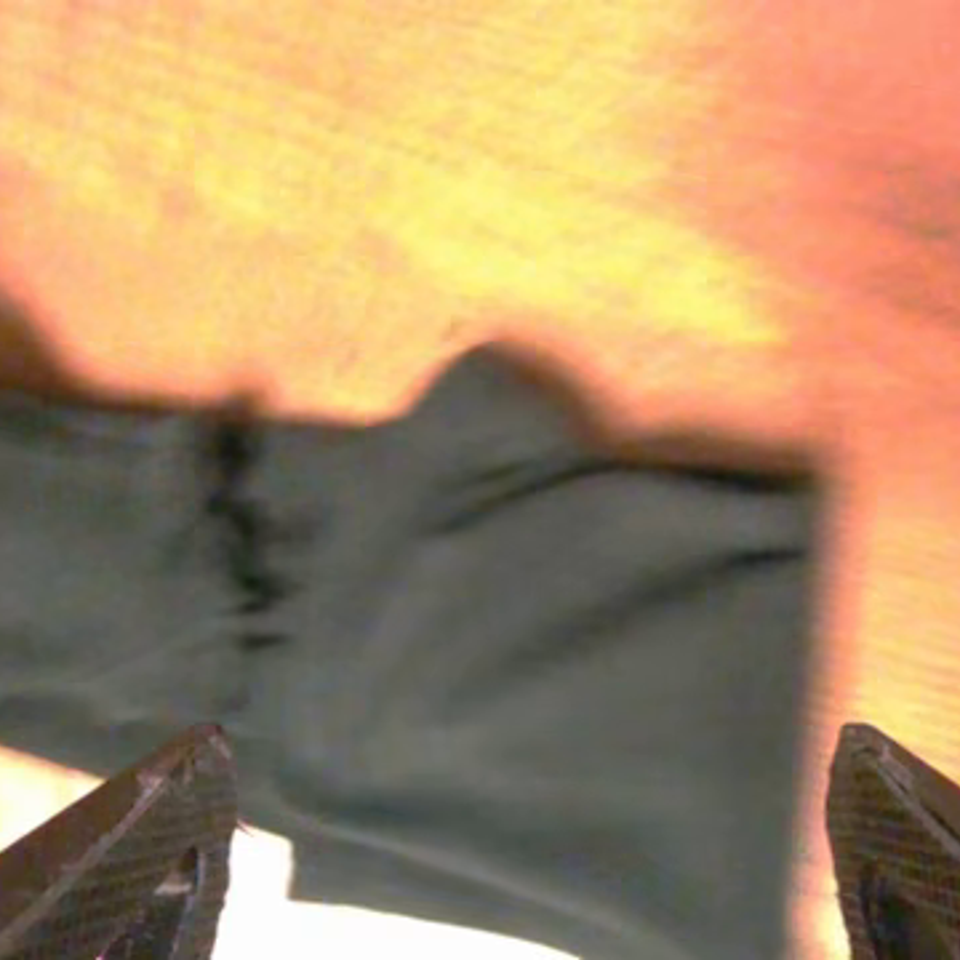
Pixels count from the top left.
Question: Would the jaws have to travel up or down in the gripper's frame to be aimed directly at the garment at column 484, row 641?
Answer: down

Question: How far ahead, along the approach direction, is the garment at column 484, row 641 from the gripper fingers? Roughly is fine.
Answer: about 7 inches

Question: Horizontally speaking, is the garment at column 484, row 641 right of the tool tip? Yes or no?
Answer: no

